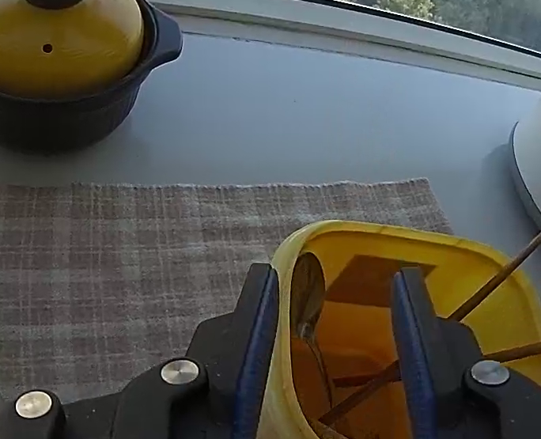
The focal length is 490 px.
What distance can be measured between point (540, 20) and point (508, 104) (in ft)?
0.59

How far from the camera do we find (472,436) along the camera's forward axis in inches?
2.64

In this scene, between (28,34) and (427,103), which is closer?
(28,34)

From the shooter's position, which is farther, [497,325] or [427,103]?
[427,103]

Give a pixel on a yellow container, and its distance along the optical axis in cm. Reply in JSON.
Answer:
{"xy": [496, 259], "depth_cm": 23.9}

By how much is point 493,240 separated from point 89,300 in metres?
0.38

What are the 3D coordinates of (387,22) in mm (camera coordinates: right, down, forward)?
(152, -258, 590)

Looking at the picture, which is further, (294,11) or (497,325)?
(294,11)

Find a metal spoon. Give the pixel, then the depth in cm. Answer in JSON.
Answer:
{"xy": [310, 303], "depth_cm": 23.6}

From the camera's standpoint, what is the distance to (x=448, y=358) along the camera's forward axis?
84 millimetres

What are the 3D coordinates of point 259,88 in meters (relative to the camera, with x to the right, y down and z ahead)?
(-0.012, -0.128, 0.468)

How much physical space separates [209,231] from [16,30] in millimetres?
197

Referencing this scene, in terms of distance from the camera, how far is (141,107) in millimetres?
403

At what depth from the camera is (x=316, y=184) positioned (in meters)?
0.42

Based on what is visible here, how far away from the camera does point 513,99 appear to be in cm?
64.9

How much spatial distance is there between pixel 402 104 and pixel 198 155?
0.868 ft

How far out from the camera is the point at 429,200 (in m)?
0.44

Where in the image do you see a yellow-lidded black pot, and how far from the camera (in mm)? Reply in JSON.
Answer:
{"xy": [53, 54], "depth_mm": 279}

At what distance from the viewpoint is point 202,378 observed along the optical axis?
82mm

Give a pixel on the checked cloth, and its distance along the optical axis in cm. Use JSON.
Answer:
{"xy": [92, 244], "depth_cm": 32.0}

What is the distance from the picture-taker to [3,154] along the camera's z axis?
33.1 cm
